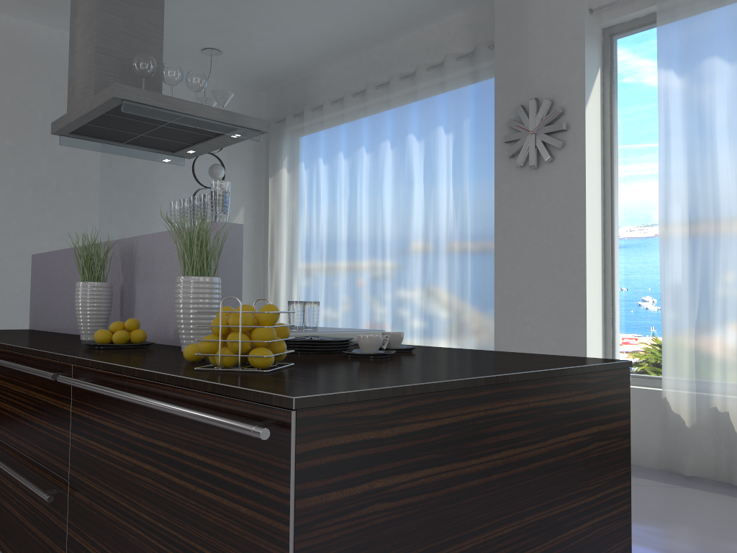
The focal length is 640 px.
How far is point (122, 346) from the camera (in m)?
2.281
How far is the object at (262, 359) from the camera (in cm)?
151.7
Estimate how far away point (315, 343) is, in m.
2.172
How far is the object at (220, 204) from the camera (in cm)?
232.2
